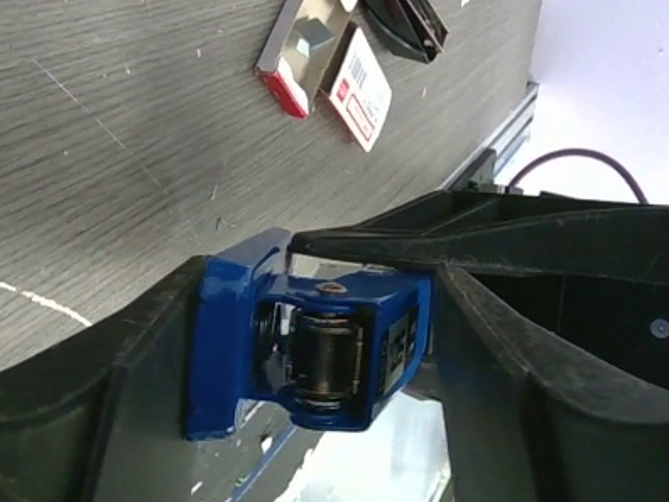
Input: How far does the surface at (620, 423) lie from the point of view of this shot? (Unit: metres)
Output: 0.051 m.
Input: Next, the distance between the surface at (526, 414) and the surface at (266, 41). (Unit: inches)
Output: 8.8 in.
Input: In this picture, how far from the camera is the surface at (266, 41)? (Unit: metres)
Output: 0.264 m.
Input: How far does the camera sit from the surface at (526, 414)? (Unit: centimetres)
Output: 7.2 cm.
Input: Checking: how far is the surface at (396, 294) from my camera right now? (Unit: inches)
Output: 5.1 in.
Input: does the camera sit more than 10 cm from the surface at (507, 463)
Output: No.
